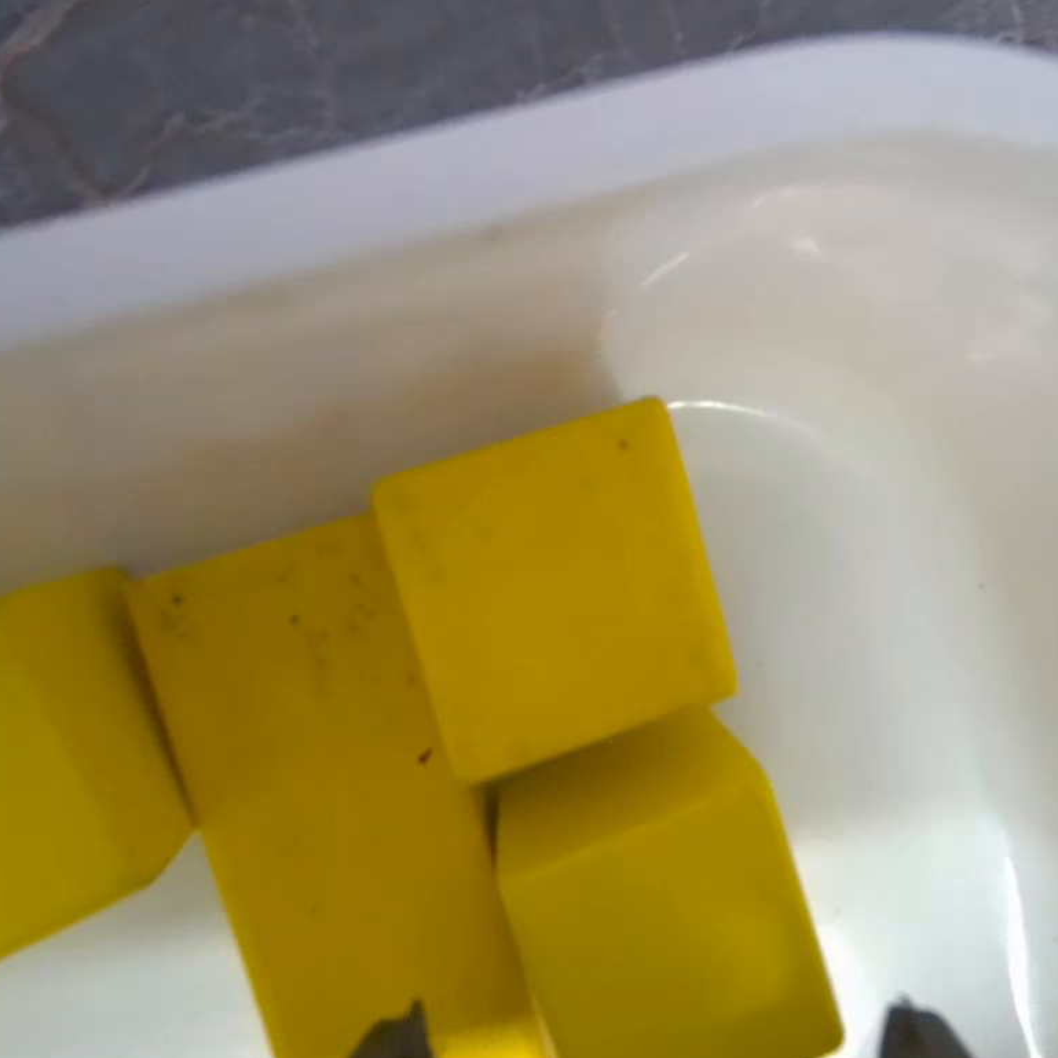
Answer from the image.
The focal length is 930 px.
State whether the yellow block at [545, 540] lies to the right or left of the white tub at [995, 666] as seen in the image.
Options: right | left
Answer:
left
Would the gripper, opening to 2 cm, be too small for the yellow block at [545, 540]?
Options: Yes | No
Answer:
Yes
